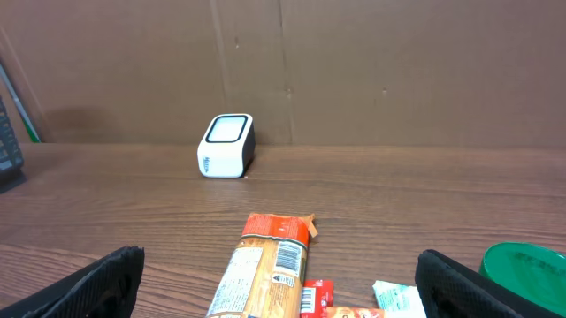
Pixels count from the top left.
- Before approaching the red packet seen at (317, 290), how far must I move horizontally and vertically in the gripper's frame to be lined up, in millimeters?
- right 36 mm, then down 173 mm
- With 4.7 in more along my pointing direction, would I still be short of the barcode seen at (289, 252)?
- yes
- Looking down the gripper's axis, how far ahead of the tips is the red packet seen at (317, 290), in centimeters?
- approx. 13.8 cm
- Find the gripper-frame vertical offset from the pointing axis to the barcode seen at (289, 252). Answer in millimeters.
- down 154 mm
